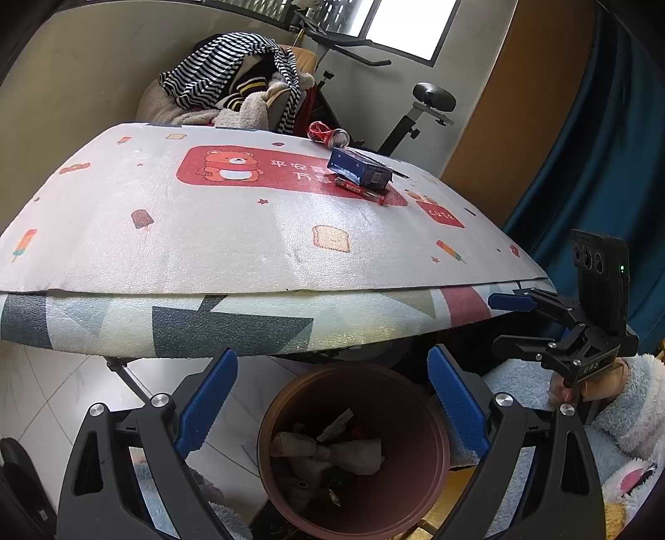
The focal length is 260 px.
Q: From where this photo was taken, how far away is point <202, 209>?
[A] 0.241m [B] 0.171m
A: A
Q: From where this photo was taken, how far away is point <468, 266>?
[A] 0.515m [B] 0.332m [C] 0.214m
A: B
Q: From where this photo was taken, how far away is point <194, 192>?
[A] 1.586m [B] 0.261m [C] 0.869m [D] 0.476m
A: B
Q: From where this photo was taken, how far away is point <264, 490>?
[A] 0.138m [B] 0.286m [C] 0.411m [D] 0.198m
A: C
Q: From where this photo was taken, how far away is point <247, 103>?
[A] 0.613m [B] 1.139m
A: A
Q: From where this photo was taken, how far away is point <419, 166>?
[A] 0.677m [B] 0.361m [C] 1.268m
A: C
Q: Is point <382, 290> more than 0.1m from where the picture was taken?
[A] No [B] Yes
A: B
Q: What's the length of the vector from point <247, 103> to point <419, 166>?
[A] 2.110m [B] 0.996m
A: B
